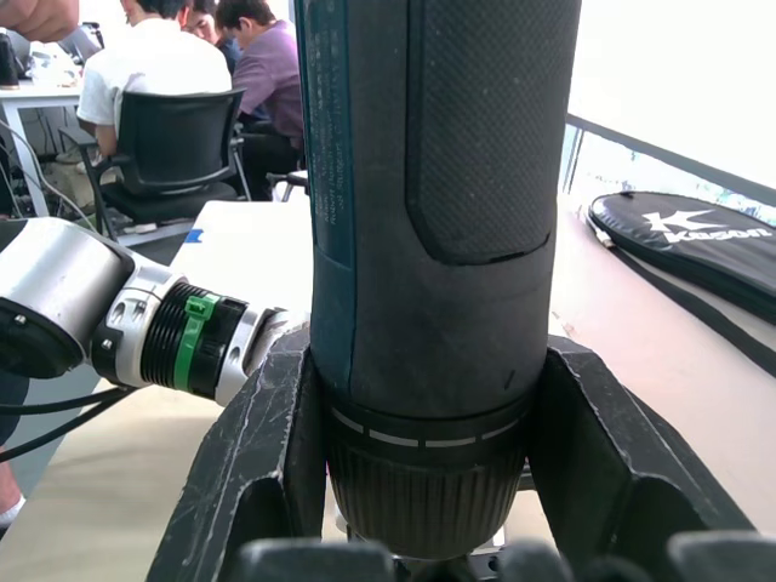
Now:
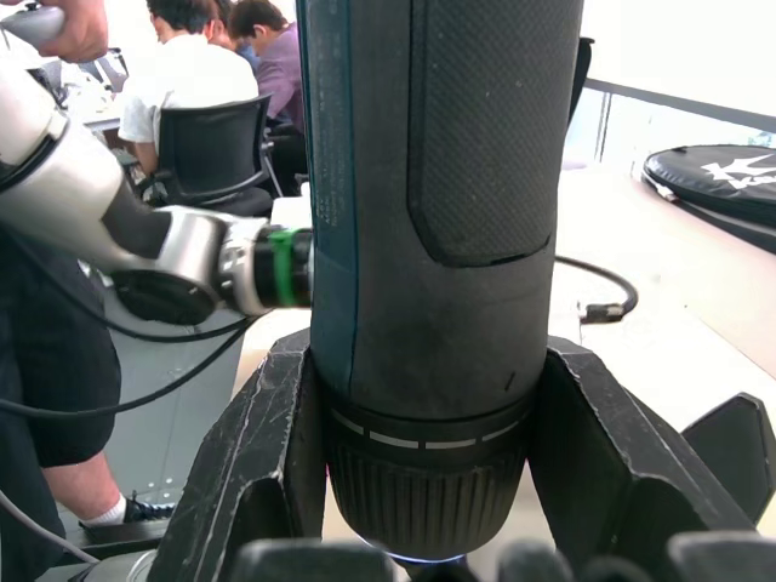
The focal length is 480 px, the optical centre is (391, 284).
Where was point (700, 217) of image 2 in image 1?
[631, 267]
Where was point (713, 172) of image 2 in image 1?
[652, 222]
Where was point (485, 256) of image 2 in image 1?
on the gripper
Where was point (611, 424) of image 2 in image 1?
on the gripper
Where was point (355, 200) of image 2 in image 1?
on the gripper
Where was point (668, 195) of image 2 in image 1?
[606, 241]
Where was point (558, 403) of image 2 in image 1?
on the gripper
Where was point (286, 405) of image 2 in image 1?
on the gripper
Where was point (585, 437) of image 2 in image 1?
on the gripper
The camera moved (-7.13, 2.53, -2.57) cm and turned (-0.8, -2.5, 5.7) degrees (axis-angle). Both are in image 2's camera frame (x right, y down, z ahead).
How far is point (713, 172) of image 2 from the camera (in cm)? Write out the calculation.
Match in image 1: (652, 222)
Lens distortion: small
Corrected for the turn = (652, 222) rotated by (0.8, 2.5, -5.7) degrees = (672, 186)
Parallax in x = 672 - 713 = -41 px
Pixels from centre = 672 - 391 = 281 px
Depth = (focal length * move right - pixels from centre * move ahead) / parallax = (480 * (-7.13) - 281 * (-2.57)) / (-41) = (-3422.4 - (-722.17)) / (-41) = -2700.23 / (-41) = 65.9 cm
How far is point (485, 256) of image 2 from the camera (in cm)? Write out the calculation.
Match in image 1: it moves with the camera, so can't triangulate
Estimated depth ≈ 6.2 cm
